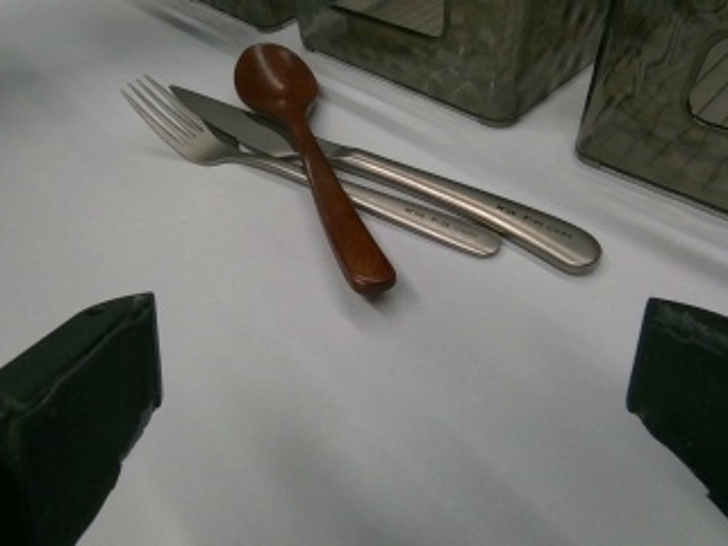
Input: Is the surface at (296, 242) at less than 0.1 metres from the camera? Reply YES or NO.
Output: NO
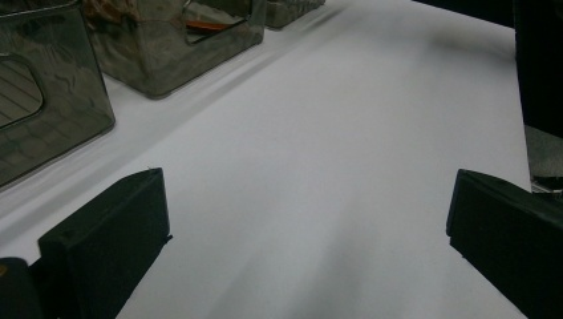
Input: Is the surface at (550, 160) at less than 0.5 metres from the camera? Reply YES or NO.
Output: NO
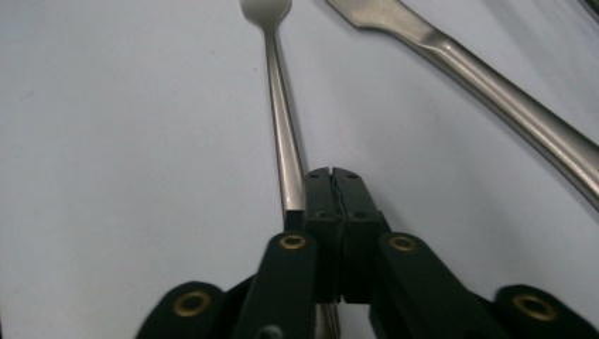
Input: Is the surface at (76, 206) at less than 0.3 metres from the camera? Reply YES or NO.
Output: YES
